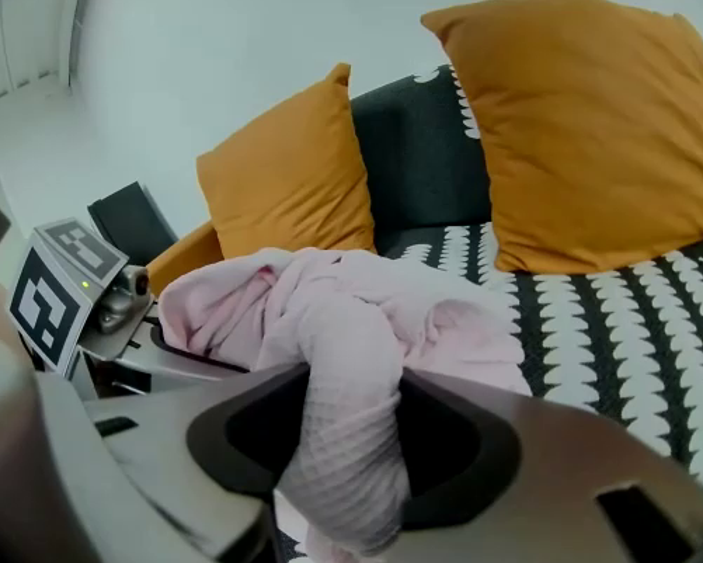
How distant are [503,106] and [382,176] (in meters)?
0.274

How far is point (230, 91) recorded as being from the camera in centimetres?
47.9

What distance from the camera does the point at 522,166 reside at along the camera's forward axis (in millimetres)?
169

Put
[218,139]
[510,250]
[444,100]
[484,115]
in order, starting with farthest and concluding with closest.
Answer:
1. [218,139]
2. [444,100]
3. [510,250]
4. [484,115]

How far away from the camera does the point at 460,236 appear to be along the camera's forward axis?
1.173 ft

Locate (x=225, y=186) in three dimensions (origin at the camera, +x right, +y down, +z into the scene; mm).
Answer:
(-283, -204, 402)

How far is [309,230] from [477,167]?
31.8 centimetres

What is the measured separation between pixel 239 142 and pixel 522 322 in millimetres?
547

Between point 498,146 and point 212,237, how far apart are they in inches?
32.37

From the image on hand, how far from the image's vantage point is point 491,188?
0.742 feet

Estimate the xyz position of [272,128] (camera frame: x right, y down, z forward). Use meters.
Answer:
(-0.141, -0.262, 0.302)

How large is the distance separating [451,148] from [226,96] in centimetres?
73.2

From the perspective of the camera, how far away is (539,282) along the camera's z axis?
198mm

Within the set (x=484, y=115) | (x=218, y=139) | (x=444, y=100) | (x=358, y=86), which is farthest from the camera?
(x=218, y=139)

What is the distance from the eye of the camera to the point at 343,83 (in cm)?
24.3

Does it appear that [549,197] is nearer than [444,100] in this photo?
Yes

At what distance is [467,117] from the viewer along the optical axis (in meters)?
0.266

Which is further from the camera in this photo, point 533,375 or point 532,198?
point 532,198

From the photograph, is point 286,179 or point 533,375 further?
point 286,179

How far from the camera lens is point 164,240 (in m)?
1.173

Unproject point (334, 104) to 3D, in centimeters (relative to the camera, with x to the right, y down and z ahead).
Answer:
(-2.8, -26.2, 25.3)

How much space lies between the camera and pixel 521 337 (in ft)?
0.556

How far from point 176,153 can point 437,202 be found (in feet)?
3.827
